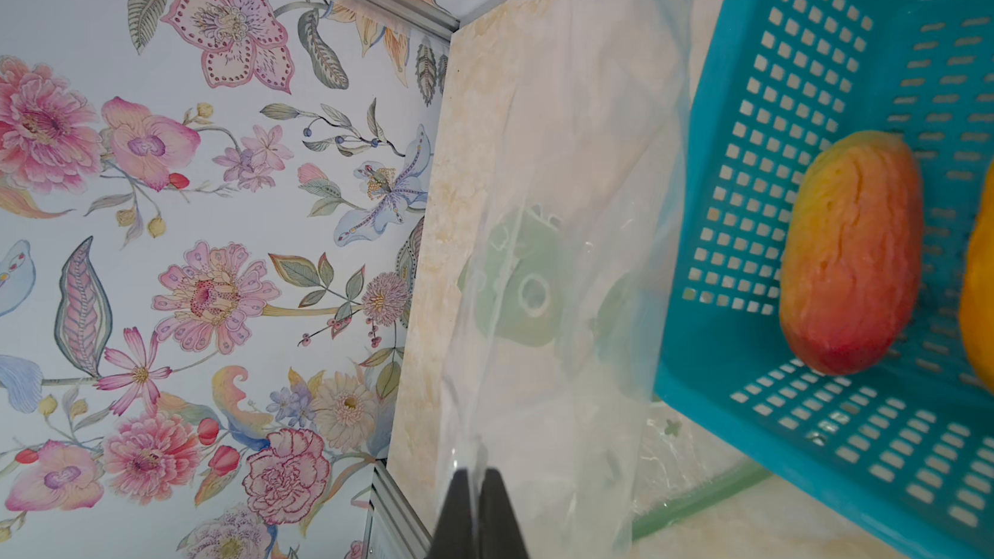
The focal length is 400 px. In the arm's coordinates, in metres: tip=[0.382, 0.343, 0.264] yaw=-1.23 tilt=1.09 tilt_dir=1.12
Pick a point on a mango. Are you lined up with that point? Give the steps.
Mango: pixel (849, 277)
Where the gripper would land, going straight down: (744, 439)
Error right in the image ≈ 0.036 m
Error up in the image ≈ 0.067 m
Image right, in the arm's axes = (cos(yaw), sin(yaw)) = (cos(-1.23), sin(-1.23)) = (0.334, -0.942)
Image up, in the arm's axes = (-sin(yaw), cos(yaw)) = (0.942, 0.334)
Move = error right × image right + error up × image up = 0.036 × (0.334, -0.942) + 0.067 × (0.942, 0.334) = (0.075, -0.012) m
Target = tip + move = (0.382, 0.343) + (0.075, -0.012) = (0.457, 0.331) m
Distance to move = √(0.075² + (-0.012)²) = 0.076 m
Lined up (within 0.02 m)? 0.076 ≥ 0.02, so no
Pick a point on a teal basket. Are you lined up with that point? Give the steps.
Teal basket: pixel (897, 27)
Where the gripper would land, going straight down: (744, 439)
Error right in the image ≈ 0.065 m
Error up in the image ≈ 0.200 m
Image right, in the arm's axes = (cos(yaw), sin(yaw)) = (cos(-1.23), sin(-1.23)) = (0.334, -0.942)
Image up, in the arm's axes = (-sin(yaw), cos(yaw)) = (0.942, 0.334)
Move = error right × image right + error up × image up = 0.065 × (0.334, -0.942) + 0.200 × (0.942, 0.334) = (0.210, 0.006) m
Target = tip + move = (0.382, 0.343) + (0.210, 0.006) = (0.592, 0.349) m
Distance to move = √(0.210² + 0.006²) = 0.210 m
Lined up (within 0.02 m)? 0.210 ≥ 0.02, so no
